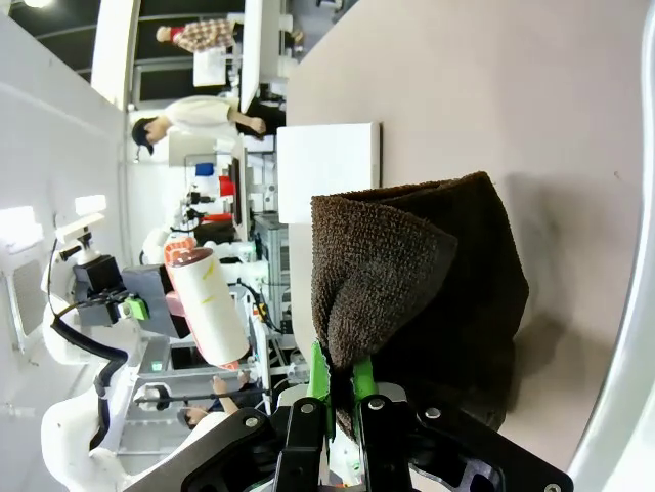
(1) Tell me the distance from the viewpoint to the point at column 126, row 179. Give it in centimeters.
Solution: 508.1
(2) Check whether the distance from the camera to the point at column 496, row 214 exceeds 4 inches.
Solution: yes
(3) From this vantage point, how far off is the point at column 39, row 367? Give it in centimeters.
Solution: 213.4
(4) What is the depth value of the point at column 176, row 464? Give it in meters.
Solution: 0.077
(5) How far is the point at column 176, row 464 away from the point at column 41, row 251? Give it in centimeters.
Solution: 334.1
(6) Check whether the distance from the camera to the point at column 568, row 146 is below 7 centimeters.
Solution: no
